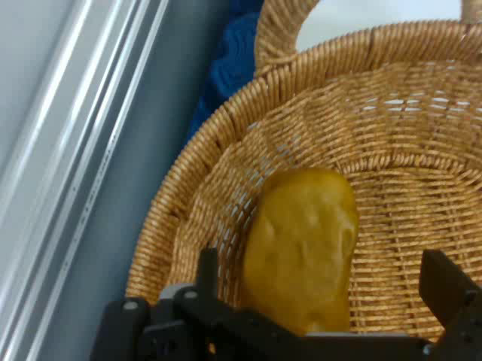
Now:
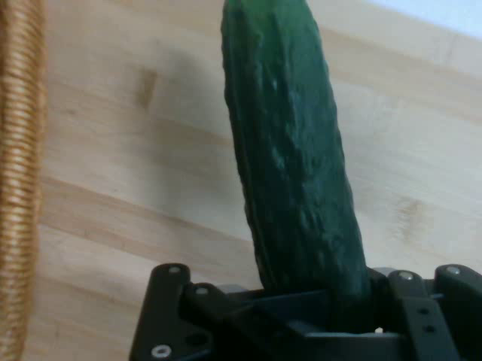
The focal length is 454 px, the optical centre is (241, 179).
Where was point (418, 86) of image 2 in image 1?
out of view
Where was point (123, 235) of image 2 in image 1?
out of view
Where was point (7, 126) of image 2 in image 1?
out of view
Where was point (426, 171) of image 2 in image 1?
out of view
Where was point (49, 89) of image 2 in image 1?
out of view
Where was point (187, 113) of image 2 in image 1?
out of view
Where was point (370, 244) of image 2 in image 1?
out of view
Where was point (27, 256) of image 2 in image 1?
out of view
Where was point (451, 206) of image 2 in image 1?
out of view
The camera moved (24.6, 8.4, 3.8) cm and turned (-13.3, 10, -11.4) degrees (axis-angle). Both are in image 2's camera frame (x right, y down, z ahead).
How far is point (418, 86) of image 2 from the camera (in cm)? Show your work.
In image 1: out of view, so can't triangulate
Depth ≈ 24.0 cm
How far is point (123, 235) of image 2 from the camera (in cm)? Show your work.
In image 1: out of view, so can't triangulate
Depth ≈ 23.4 cm
